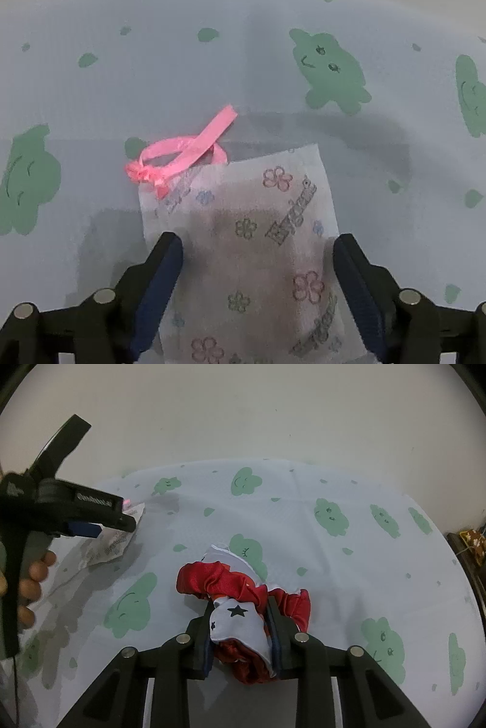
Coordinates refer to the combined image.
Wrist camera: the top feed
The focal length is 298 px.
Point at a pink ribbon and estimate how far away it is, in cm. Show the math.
Location: (184, 153)
Edges: (135, 182), (224, 133)
Span in pixels = sqrt((224 - 135)^2 + (182 - 133)^2) = 102 px
Actual span ≈ 4.8 cm
Distance = focal length * actual span / span in pixels = 298 * 4.8 / 102 = 14.0 cm
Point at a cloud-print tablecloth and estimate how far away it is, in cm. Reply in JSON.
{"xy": [358, 138], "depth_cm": 14.9}
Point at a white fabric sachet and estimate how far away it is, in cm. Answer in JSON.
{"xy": [257, 259], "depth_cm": 11.6}
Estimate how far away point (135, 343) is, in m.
0.06
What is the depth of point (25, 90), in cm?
14.8
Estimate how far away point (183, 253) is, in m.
0.12
